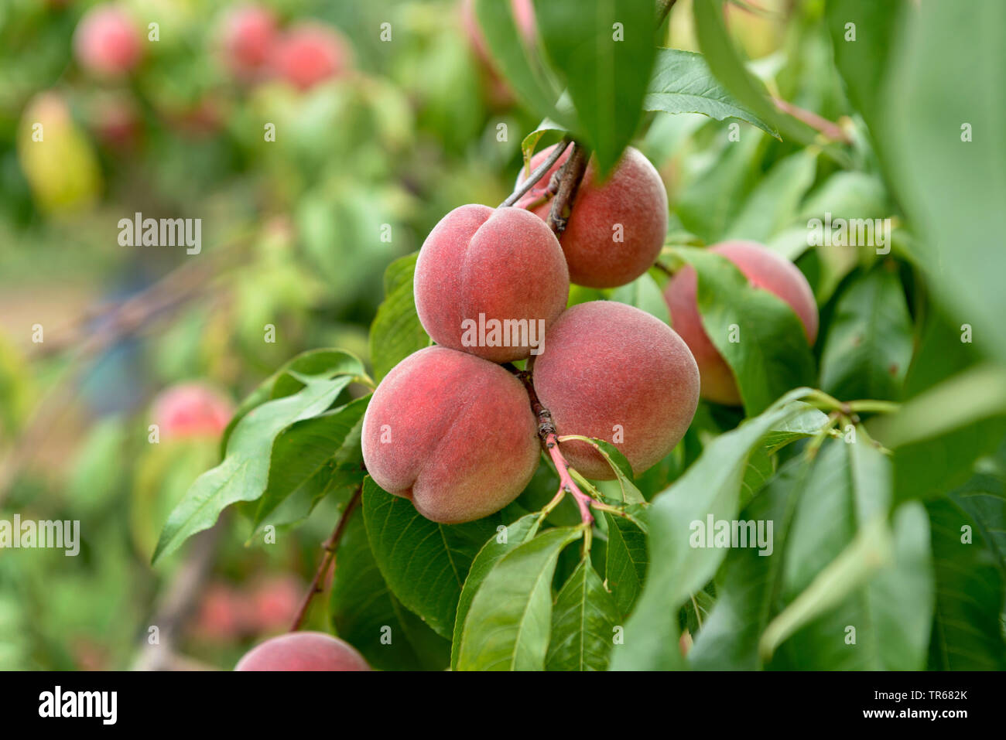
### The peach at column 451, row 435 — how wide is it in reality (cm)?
roughly 6.9 cm

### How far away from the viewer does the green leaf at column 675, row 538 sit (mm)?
About 414 mm.

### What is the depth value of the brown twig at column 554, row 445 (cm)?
Approximately 51.3 cm.

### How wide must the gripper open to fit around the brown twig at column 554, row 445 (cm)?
Around 0.5 cm across.

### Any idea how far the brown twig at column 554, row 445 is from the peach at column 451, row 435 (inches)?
Roughly 1.6 in.

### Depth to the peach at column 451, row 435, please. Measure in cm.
Maybe 50.6 cm.

